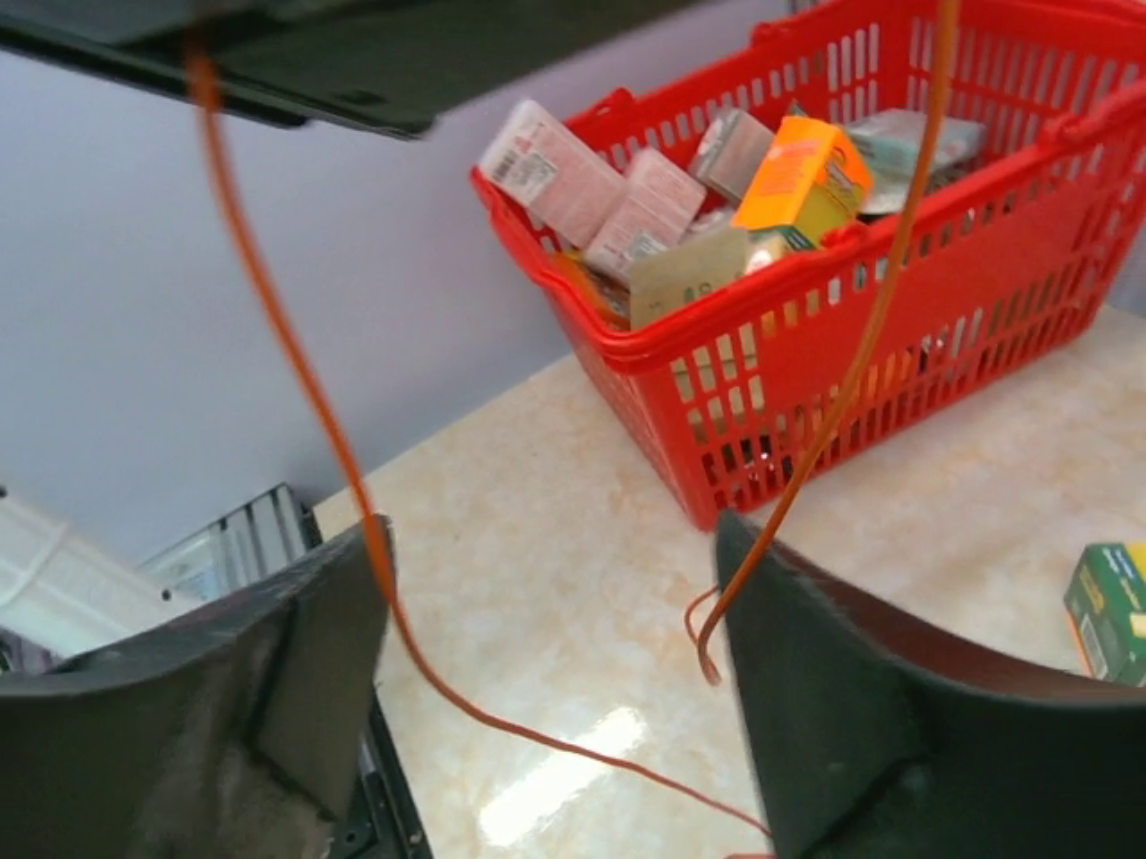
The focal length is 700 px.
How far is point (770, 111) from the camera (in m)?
0.650
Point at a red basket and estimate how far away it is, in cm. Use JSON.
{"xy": [1021, 246], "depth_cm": 46.5}
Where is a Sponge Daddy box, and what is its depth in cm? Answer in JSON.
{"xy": [810, 188], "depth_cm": 56.6}
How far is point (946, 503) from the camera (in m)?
0.525
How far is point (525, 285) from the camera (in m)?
0.766
